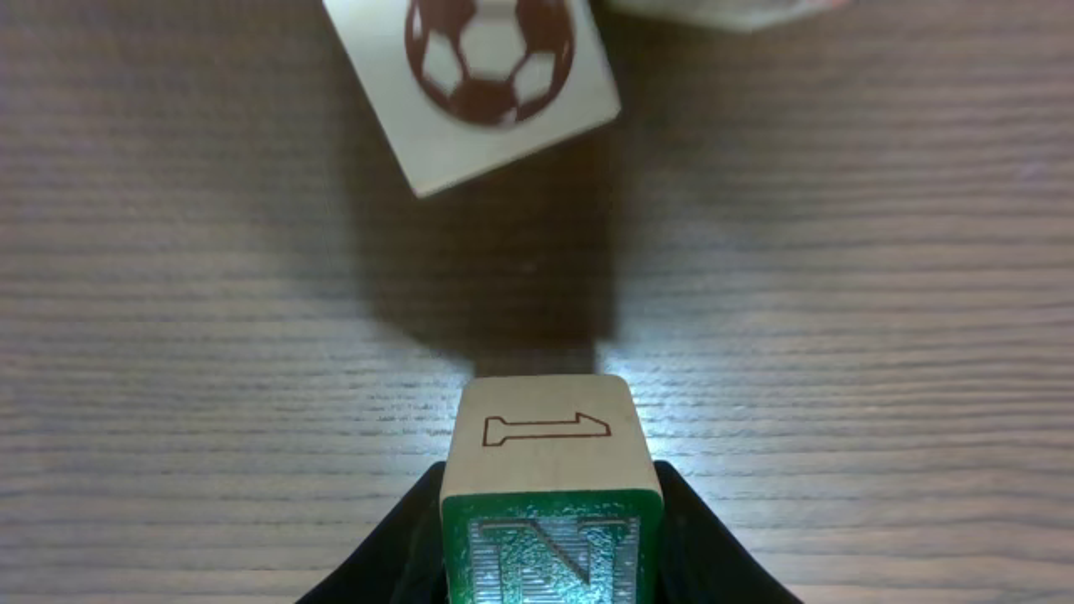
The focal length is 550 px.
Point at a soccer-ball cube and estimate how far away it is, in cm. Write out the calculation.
Position in the image: (490, 47)
Opposite edges: (410, 62), (571, 62)
Apparent span = 571 − 410 = 161 px
Actual span ≈ 2.0 cm
Distance = focal length × actual span / apparent span = 550 × 2.0 / 161 = 6.8 cm
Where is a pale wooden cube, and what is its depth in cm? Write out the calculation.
Position in the image: (549, 494)
Opposite edges: (442, 489), (660, 489)
Apparent span = 660 − 442 = 218 px
Actual span ≈ 2.9 cm
Distance = focal length × actual span / apparent span = 550 × 2.9 / 218 = 7.3 cm
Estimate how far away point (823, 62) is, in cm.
9.9
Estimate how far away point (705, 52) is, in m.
0.097
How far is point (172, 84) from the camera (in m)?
0.096
